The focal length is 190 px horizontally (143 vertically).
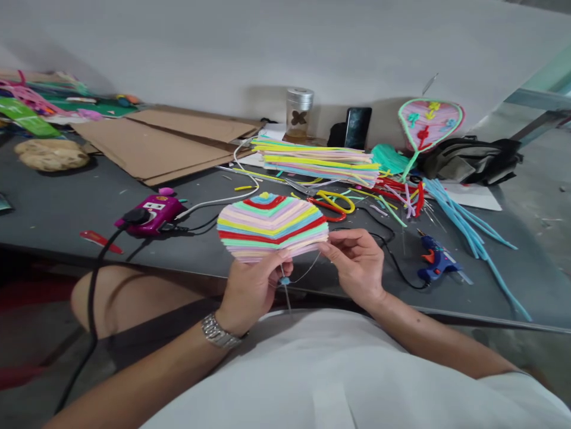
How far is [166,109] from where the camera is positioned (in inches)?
27.02

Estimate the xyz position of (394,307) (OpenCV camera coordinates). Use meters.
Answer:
(0.143, 0.161, 0.237)

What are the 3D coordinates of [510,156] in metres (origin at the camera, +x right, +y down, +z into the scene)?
(0.598, -0.204, 0.434)

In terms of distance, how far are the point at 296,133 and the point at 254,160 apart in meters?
0.18

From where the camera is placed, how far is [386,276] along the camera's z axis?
0.34 m

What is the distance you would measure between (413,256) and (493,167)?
0.44 metres

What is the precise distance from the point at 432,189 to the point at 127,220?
2.252 feet

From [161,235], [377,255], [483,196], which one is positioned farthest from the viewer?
[483,196]

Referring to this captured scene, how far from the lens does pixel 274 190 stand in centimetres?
47.9

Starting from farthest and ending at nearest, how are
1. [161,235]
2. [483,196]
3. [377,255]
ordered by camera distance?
1. [483,196]
2. [161,235]
3. [377,255]

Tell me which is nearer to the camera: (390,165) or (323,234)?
(323,234)

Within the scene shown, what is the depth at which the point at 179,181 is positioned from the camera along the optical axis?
494mm

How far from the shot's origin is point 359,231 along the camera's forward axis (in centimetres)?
25.1

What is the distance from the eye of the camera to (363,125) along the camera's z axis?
0.55 m

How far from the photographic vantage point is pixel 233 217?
0.26 metres

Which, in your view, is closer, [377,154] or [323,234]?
[323,234]

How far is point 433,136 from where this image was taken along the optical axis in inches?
17.64

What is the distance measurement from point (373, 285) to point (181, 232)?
34.8 cm

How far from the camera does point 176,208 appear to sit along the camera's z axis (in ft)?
1.37

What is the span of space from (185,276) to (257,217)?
0.27m

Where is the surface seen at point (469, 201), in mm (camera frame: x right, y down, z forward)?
(520, -49, 480)

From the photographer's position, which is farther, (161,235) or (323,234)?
(161,235)

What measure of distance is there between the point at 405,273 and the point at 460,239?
0.20 metres
